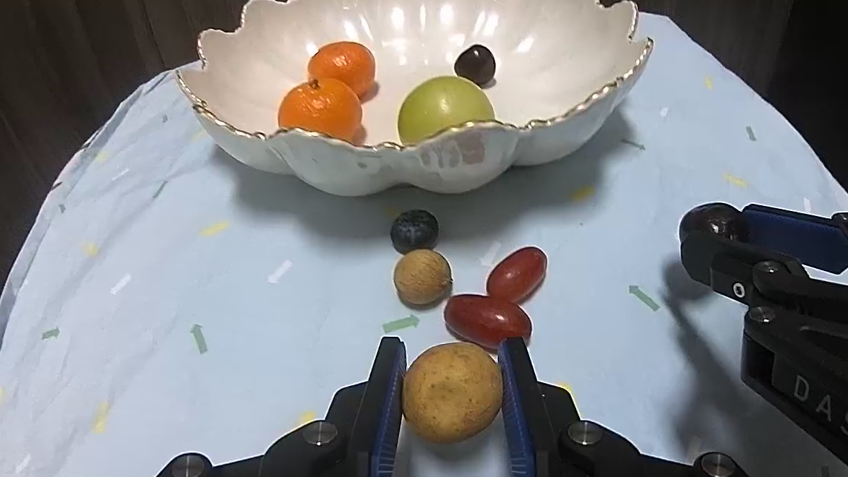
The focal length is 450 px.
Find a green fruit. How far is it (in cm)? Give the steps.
Location: (442, 103)
Edges: (398, 118), (484, 92)
Size in pixels = √((484 - 398)² + (118 - 92)²) = 90 px
Real size ≈ 4.3 cm
Distance from the camera = focal length · real size / size in pixels = 450 · 4.3 / 90 = 21.5 cm
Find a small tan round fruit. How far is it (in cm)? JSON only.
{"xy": [454, 390], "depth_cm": 10.1}
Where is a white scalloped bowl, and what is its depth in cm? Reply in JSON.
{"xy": [570, 58], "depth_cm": 28.5}
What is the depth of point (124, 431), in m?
0.13
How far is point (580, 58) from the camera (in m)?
0.28
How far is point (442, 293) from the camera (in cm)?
17.8
